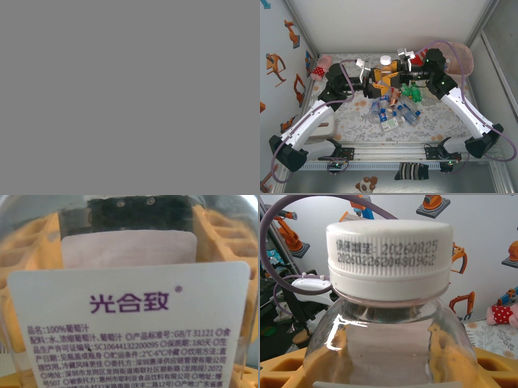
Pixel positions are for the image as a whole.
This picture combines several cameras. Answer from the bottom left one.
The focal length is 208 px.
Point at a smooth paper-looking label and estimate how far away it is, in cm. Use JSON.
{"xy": [128, 348], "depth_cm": 5.5}
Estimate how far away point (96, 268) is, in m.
0.049
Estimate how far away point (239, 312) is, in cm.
5.3
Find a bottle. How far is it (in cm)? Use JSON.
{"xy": [123, 233], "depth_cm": 4.8}
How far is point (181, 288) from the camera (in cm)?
5.0
